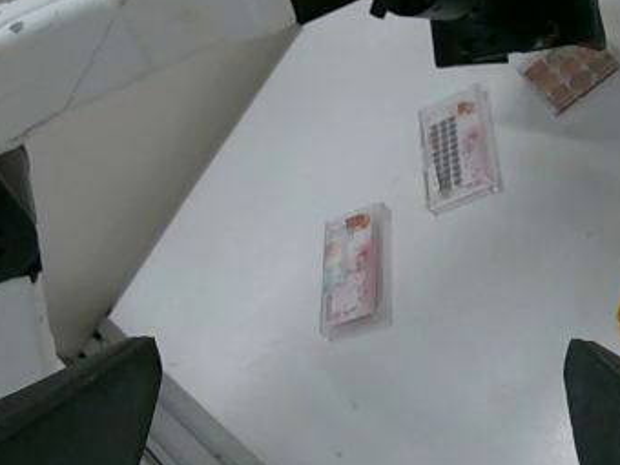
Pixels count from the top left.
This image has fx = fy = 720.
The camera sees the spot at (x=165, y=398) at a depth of 718 mm.
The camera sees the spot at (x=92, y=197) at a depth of 857 mm.
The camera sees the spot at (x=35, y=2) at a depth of 378 mm.
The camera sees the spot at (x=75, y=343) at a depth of 884 mm.
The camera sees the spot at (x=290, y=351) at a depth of 637 mm.
